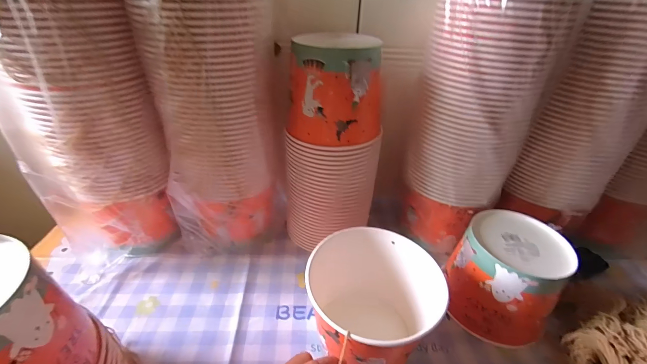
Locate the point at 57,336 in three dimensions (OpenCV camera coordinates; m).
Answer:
(-0.230, 0.134, 0.252)

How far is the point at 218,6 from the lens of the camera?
0.320m

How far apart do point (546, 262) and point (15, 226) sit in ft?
4.772

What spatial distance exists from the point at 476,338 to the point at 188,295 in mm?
447

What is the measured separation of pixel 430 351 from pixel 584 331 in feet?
0.699

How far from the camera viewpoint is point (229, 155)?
42.5 centimetres

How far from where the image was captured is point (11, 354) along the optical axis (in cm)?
21.5

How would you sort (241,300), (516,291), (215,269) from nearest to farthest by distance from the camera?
(516,291)
(241,300)
(215,269)

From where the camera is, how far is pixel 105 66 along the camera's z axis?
0.361 m

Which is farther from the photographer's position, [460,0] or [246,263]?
[246,263]

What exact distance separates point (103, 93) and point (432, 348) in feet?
1.838

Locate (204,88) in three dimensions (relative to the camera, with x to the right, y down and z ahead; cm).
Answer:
(-14.5, -11.4, 35.2)

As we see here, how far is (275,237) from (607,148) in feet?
1.795

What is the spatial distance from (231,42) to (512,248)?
462mm

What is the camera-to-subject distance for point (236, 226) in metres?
0.506

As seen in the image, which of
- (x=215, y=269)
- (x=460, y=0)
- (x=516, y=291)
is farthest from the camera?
(x=215, y=269)

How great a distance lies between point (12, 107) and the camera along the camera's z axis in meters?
0.368

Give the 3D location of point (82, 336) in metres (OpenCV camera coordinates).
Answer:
(-0.235, 0.150, 0.284)

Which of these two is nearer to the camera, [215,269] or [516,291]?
[516,291]

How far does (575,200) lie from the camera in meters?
0.468

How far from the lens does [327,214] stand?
509mm

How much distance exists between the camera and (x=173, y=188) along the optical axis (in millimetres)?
433

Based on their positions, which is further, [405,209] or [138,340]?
[405,209]
